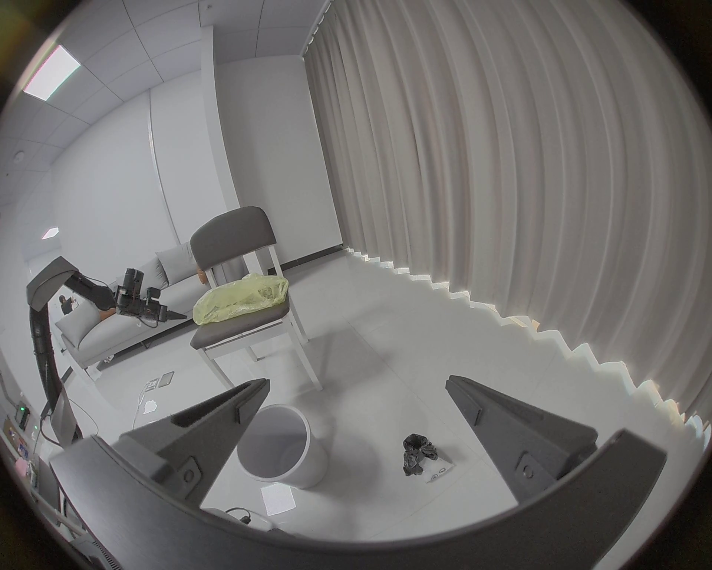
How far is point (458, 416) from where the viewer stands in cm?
55.1

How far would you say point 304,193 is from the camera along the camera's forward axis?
2248 mm

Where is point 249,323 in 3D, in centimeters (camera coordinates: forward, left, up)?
(55.8, 33.7, -11.9)

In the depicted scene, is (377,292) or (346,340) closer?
(346,340)

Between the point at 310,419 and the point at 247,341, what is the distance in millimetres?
400

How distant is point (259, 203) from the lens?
2.061 meters

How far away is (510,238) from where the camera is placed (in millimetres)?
729

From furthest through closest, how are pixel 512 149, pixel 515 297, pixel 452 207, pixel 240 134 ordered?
pixel 240 134, pixel 452 207, pixel 515 297, pixel 512 149

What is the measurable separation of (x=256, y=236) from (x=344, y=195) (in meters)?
1.561

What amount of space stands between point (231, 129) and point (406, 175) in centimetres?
214.3

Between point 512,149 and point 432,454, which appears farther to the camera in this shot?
point 512,149

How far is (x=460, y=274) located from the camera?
3.646ft

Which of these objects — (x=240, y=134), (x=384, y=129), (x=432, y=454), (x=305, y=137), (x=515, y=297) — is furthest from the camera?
(x=305, y=137)

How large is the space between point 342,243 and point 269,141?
1637mm

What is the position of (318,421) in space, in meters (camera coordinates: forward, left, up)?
(0.653, 0.146, -0.529)

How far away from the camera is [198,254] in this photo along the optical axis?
723 millimetres

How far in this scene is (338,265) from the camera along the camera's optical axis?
2.204 m

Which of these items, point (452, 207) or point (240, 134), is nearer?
point (452, 207)

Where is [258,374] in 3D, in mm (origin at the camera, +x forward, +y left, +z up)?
(930, 535, -483)

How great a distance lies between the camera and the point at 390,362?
2.817 feet

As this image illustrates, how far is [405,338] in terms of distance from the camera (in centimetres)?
96.9

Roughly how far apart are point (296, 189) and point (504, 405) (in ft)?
8.555

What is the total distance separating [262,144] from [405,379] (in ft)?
8.866
